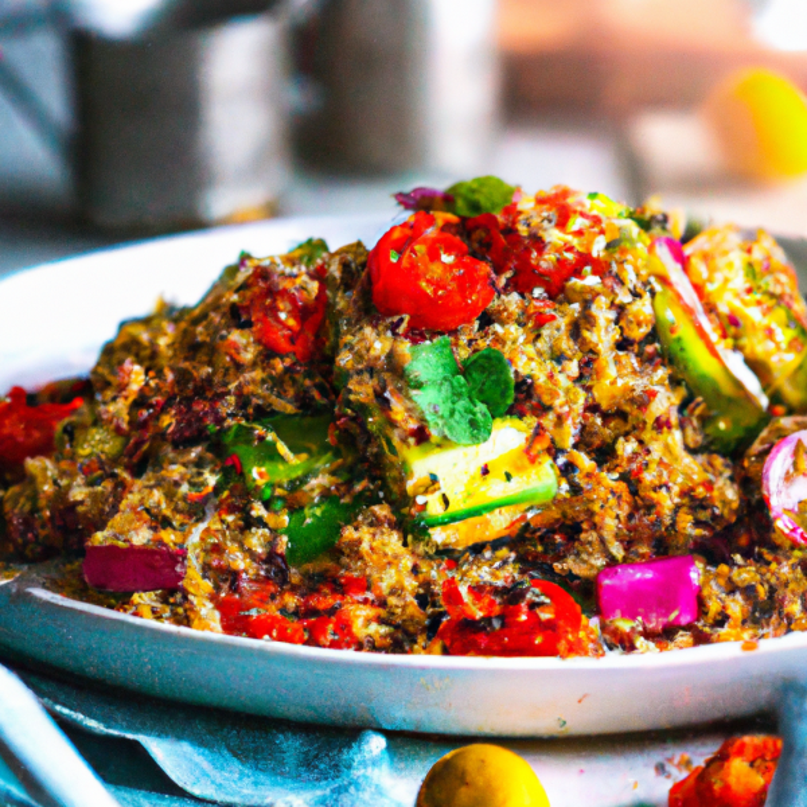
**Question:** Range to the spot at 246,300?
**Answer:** around 32.6 cm

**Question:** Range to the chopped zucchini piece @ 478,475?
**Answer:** around 30.0 cm

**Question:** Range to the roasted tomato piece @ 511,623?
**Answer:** around 29.4 cm

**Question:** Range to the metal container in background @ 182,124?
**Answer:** around 54.9 cm

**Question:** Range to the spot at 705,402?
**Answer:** around 32.3 cm

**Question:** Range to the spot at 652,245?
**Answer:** around 32.6 cm

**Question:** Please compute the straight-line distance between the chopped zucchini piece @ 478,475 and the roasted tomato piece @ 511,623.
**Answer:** around 3.0 cm

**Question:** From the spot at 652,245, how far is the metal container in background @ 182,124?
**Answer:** around 26.9 cm

